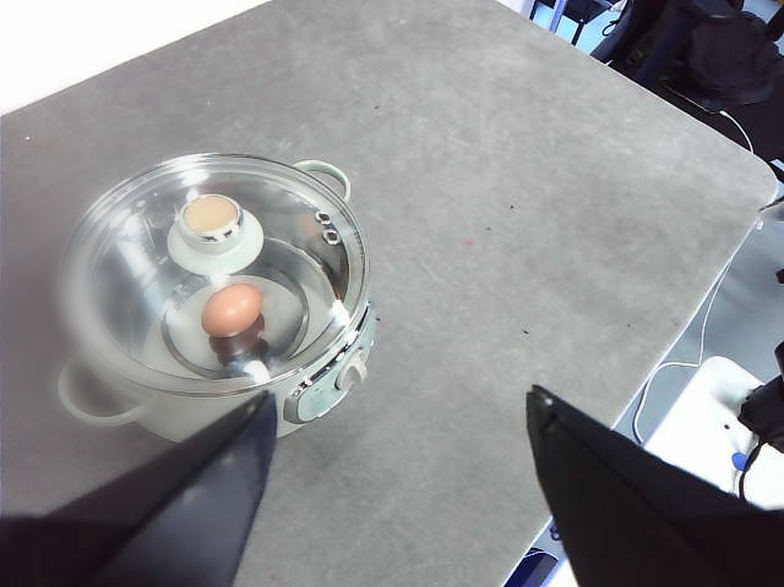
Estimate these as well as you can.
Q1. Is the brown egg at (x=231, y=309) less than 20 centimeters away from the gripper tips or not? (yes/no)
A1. no

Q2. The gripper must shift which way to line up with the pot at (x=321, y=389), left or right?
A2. left

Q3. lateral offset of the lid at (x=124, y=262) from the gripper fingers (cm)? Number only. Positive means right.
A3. -23.9

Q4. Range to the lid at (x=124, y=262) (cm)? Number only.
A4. 48.2

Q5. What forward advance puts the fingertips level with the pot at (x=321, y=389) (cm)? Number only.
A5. 27.4

